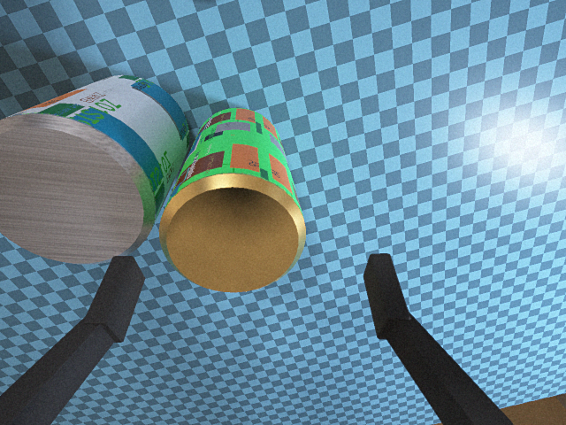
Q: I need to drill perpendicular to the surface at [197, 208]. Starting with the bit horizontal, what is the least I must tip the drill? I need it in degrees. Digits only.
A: 90
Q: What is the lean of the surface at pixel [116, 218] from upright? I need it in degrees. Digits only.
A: 90
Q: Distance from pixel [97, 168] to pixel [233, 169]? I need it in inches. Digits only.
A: 2.2
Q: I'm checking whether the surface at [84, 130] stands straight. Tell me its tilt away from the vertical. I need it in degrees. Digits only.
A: 44
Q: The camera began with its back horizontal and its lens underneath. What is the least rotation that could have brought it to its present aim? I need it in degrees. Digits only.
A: 32
